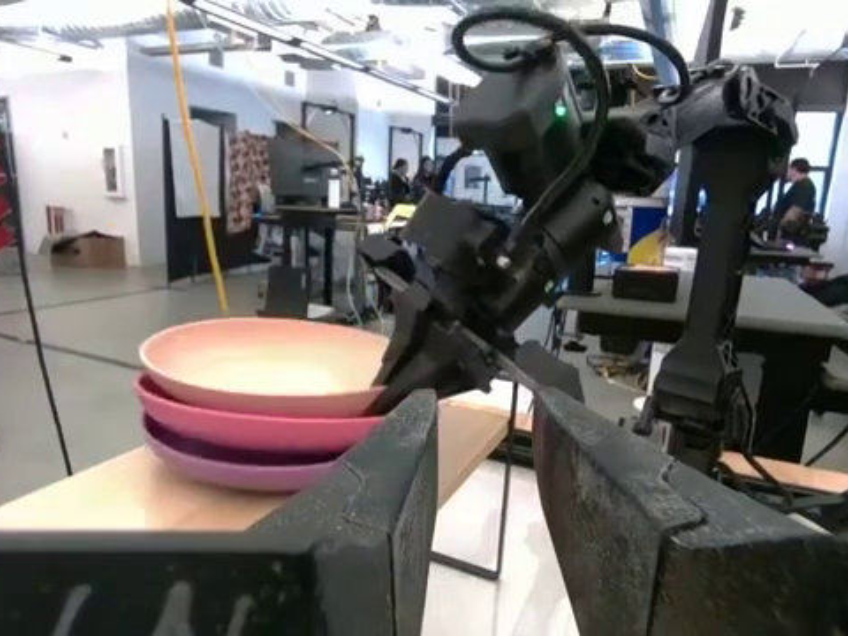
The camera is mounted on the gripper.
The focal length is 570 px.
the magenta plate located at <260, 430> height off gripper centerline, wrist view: down 108 mm
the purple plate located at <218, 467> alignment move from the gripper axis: left 129 mm, then down 127 mm
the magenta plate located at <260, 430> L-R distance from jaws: left 106 mm
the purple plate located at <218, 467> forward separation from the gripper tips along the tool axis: 171 mm
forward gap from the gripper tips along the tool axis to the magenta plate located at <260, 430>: 179 mm
